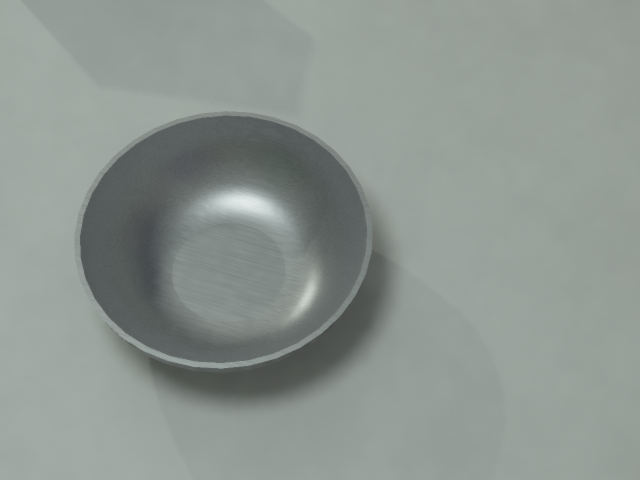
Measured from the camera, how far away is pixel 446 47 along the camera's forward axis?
2.784 feet

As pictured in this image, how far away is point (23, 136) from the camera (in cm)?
81.6

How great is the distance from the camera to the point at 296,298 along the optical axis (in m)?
0.75

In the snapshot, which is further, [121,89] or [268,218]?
[121,89]

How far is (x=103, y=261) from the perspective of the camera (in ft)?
2.44

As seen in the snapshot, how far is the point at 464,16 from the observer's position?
2.825 ft

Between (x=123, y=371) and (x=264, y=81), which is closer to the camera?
(x=123, y=371)

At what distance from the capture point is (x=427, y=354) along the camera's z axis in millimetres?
741

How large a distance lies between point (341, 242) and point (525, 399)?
132 mm

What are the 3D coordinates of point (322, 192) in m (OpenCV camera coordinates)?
(0.001, -0.027, 0.767)

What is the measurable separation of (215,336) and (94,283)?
0.237 feet

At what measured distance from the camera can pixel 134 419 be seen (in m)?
0.72

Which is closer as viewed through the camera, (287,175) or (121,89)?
(287,175)

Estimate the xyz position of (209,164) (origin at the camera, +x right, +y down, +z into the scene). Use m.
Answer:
(-0.064, -0.044, 0.782)

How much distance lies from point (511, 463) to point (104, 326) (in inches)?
9.23

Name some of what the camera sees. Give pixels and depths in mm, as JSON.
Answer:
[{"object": "bowl", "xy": [223, 241], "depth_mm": 773}]

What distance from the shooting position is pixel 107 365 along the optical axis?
0.74 m

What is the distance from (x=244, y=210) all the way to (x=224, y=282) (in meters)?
0.05
